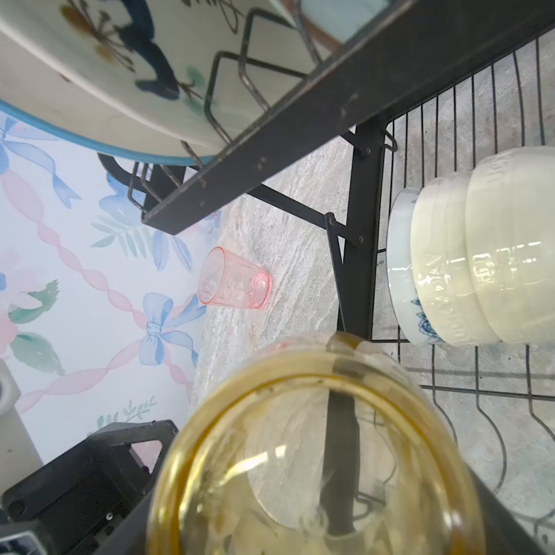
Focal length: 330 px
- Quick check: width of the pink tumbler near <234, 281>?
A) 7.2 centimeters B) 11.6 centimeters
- A) 7.2 centimeters
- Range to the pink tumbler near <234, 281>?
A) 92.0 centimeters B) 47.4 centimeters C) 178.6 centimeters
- B) 47.4 centimeters
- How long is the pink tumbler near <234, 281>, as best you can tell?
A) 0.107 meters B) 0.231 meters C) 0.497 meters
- A) 0.107 meters
